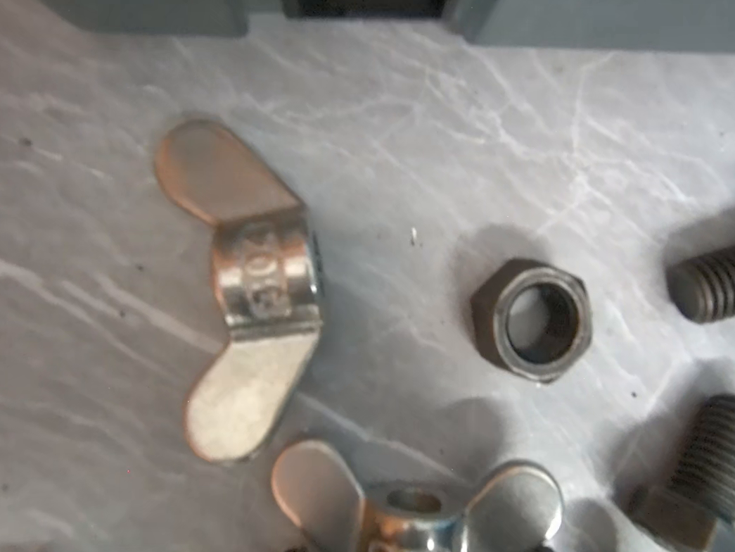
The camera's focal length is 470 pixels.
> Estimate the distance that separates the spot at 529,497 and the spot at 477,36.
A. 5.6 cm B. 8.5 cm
B.
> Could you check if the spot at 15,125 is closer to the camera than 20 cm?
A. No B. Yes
B.
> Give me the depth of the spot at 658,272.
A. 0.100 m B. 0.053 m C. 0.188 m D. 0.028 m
A.
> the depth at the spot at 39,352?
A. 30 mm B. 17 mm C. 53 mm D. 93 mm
D.
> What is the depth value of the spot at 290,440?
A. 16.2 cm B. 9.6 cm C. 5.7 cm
B.
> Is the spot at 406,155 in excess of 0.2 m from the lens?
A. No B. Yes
A.
